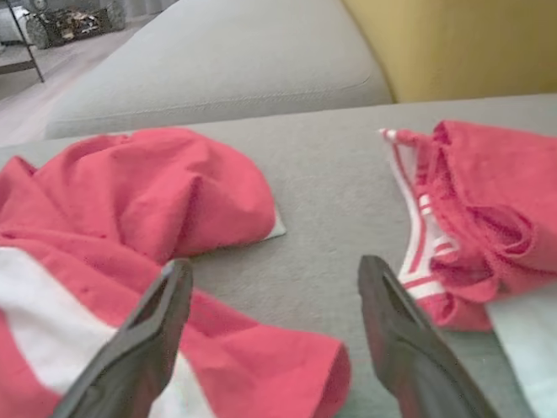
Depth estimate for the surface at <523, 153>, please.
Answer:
22.6 centimeters
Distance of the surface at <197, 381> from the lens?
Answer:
13.8 centimeters
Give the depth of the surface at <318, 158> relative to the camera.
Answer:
32.8 centimeters
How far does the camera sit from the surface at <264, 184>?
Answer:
26.9 centimeters
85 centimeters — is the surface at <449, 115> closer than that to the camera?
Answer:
yes
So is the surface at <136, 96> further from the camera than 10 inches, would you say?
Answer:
yes
